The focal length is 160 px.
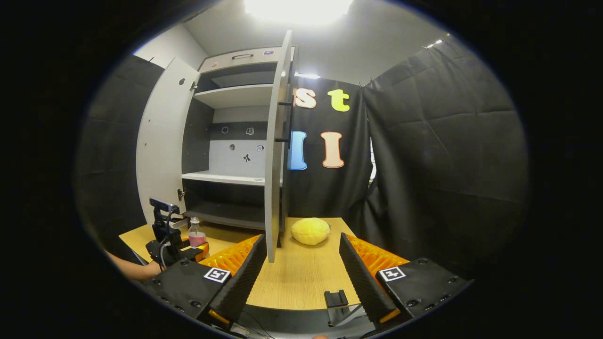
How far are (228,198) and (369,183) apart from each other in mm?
1023

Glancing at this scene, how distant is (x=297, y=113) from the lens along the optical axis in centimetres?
98.4

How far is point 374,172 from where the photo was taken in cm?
109.2

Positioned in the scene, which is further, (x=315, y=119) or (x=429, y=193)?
(x=315, y=119)

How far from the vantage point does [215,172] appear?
76.9cm

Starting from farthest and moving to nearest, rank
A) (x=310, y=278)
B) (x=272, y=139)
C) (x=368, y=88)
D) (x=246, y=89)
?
(x=368, y=88)
(x=246, y=89)
(x=310, y=278)
(x=272, y=139)

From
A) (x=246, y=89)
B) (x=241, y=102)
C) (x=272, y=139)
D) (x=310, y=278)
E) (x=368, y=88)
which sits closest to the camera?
(x=272, y=139)

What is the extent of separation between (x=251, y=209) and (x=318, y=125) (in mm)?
768

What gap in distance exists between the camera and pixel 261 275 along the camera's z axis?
1.346ft

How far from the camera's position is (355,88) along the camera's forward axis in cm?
108.8

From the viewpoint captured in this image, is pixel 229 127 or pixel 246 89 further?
pixel 229 127

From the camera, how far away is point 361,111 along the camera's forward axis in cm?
106.9

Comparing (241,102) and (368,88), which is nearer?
(241,102)

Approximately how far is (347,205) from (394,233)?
0.442 m

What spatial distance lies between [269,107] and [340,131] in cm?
55.7

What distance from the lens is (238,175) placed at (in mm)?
781

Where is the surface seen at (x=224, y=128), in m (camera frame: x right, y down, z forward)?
(-0.440, -0.284, 0.746)

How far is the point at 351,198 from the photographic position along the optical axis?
1.081m

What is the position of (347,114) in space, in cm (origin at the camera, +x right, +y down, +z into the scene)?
(35.6, -51.6, 106.5)

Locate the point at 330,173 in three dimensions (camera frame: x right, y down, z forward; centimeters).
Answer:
(20.1, 0.4, 105.0)

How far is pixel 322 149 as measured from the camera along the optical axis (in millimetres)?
1029

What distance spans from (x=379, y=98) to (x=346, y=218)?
108.7 centimetres

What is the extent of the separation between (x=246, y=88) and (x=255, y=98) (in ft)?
0.406
